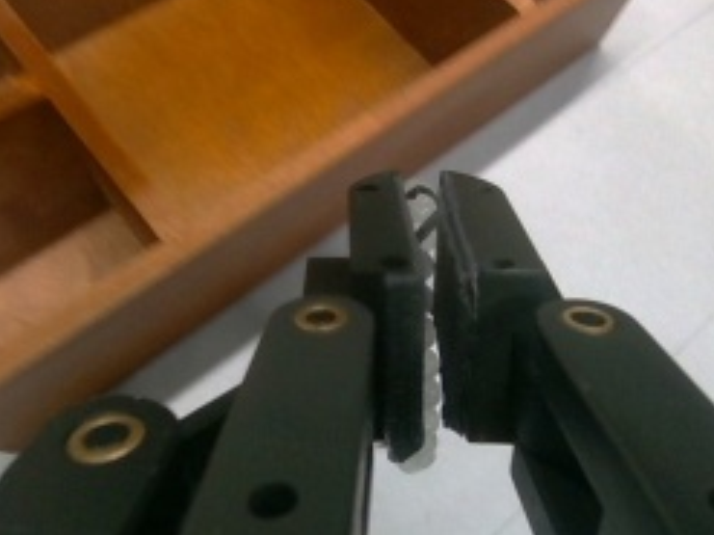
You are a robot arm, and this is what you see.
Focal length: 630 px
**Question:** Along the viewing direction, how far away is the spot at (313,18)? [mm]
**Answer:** 247 mm

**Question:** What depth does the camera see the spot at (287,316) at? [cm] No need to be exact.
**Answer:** 8 cm

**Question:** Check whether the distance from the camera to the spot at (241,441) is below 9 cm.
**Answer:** yep

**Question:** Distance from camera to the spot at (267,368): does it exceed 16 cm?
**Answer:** nope

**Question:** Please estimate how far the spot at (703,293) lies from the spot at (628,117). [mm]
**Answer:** 76 mm

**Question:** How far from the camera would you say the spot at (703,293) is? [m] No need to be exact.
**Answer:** 0.22 m

